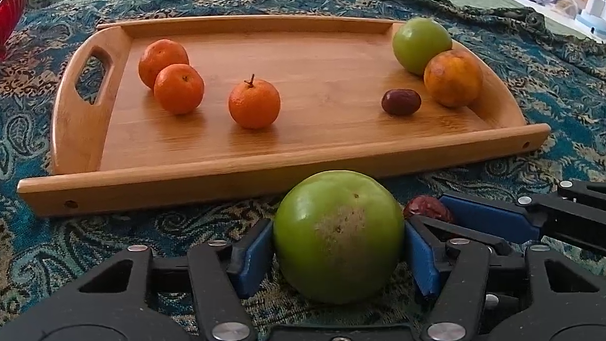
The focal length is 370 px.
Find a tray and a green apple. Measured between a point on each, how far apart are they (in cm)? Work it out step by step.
Tray: pixel (294, 166), depth ≈ 19.2 cm
Green apple: pixel (339, 236), depth ≈ 12.5 cm
Difference in the image plane ≈ 3.1 cm
Depth difference = 19.2 - 12.5 = 6.7 cm
Distance = √(difference in the image plane² + depth difference²) = √(3.1² + 6.7²) = 7.4 cm
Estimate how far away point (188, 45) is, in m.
0.34
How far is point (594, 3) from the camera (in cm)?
84.6
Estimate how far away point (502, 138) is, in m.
0.25
